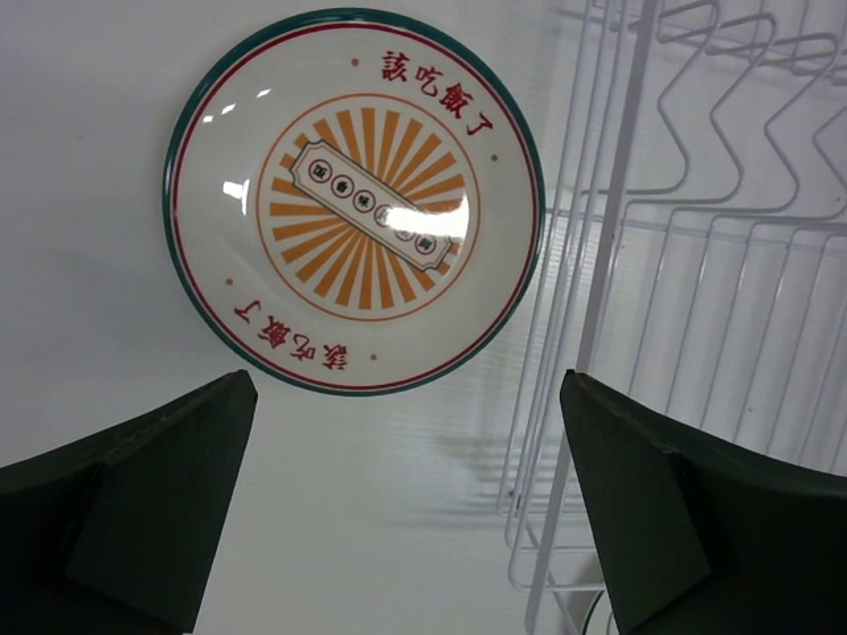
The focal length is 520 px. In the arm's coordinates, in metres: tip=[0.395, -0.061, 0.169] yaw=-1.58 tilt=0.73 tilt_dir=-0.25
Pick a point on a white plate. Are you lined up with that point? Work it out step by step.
White plate: at (354, 195)
Where the gripper would land, going straight down: (359, 306)
Gap right in the image ≈ -0.002 m
Gap up in the image ≈ 0.062 m
Image right, in the arm's axes = (cos(yaw), sin(yaw)) = (cos(-1.58), sin(-1.58)) = (-0.009, -1.000)
Image up, in the arm's axes = (-sin(yaw), cos(yaw)) = (1.000, -0.009)
Move = gap right * image right + gap up * image up = -0.002 * (-0.009, -1.000) + 0.062 * (1.000, -0.009) = (0.062, 0.001) m
Target = tip + move = (0.395, -0.061) + (0.062, 0.001) = (0.457, -0.060) m
Distance to move = sqrt(0.062^2 + 0.001^2) = 0.062 m
Lined up (within 0.02 m)? 0.062 >= 0.02, so no
